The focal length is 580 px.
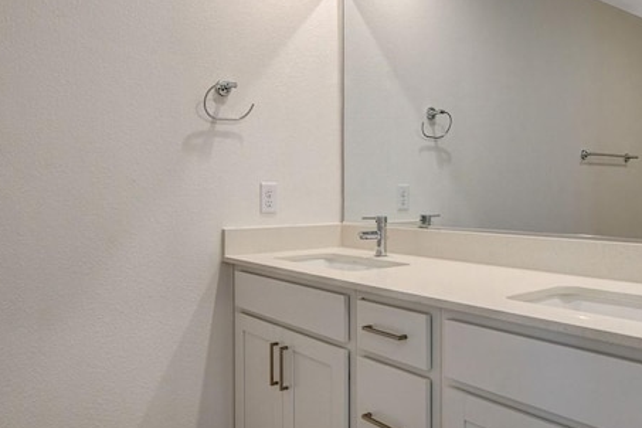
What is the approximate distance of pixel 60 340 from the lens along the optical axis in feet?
5.55

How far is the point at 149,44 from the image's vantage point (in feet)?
5.92

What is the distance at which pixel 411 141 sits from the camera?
6.93 ft

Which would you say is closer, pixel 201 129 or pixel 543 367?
pixel 543 367

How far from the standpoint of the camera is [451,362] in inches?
47.6

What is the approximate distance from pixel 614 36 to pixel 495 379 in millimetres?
968

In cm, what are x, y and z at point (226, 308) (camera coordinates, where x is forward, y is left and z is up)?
(200, 32, -32)

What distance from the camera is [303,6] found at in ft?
7.05

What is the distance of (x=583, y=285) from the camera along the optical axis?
1.41m

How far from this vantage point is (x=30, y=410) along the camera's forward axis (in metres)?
1.65

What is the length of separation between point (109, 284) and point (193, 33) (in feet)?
2.77

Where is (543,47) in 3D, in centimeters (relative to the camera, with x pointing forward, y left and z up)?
(167, -65, 49)

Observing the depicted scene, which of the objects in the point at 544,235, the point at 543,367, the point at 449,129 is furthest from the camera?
the point at 449,129

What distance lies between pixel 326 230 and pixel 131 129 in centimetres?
82

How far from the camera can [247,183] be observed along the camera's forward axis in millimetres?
2023

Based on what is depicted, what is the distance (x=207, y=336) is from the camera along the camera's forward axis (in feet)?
6.42

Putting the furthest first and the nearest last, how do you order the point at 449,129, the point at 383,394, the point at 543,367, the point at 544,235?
the point at 449,129
the point at 544,235
the point at 383,394
the point at 543,367

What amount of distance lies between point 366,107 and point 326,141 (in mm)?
204

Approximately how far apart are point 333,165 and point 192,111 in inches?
24.1

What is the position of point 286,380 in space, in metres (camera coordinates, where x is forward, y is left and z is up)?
(1.71, 0.10, -0.49)

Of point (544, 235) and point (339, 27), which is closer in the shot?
point (544, 235)

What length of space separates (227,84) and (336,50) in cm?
54

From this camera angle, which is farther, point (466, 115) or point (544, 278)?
point (466, 115)
